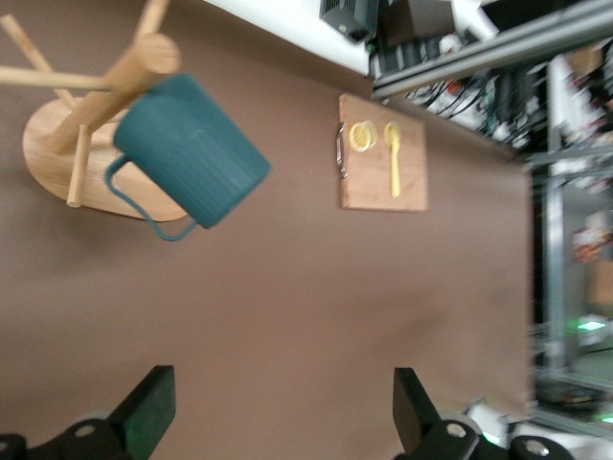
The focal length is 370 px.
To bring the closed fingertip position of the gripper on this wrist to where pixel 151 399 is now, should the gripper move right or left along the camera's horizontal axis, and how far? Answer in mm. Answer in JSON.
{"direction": "left", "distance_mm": 44}

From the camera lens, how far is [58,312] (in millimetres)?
432

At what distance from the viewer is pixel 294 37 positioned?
696 millimetres

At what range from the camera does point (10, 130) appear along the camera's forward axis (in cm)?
40.3

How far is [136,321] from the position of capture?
1.613 feet

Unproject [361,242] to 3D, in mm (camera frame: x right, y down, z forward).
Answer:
(115, 20, 822)

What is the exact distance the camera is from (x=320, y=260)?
733 mm

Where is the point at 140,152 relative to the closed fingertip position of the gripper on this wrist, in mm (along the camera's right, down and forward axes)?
(-105, -117, 87)

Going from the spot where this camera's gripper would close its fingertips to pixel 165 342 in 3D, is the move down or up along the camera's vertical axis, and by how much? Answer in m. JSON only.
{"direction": "down", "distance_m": 0.090}

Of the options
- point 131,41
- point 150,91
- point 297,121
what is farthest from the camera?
point 297,121

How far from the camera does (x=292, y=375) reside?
678 millimetres

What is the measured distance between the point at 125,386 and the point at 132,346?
0.051 meters

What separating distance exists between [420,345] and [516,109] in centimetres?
104.7

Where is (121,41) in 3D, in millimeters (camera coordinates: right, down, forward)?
(-247, -252, 483)

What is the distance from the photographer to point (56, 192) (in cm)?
42.9

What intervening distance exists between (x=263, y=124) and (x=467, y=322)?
935 millimetres

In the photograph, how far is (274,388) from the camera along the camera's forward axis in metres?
0.649

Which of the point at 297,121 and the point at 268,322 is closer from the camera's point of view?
the point at 268,322

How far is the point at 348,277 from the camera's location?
78.9 centimetres

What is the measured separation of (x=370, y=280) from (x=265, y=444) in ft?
1.289

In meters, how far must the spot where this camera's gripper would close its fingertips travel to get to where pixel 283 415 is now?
0.564

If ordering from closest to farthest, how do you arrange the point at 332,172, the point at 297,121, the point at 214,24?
the point at 214,24 → the point at 297,121 → the point at 332,172

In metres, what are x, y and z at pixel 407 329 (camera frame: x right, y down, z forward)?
(0.251, 0.243, 0.947)

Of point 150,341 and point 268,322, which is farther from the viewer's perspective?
point 268,322

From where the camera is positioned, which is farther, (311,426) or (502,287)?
(502,287)

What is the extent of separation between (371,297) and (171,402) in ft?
2.388

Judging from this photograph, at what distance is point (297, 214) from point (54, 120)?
394 mm
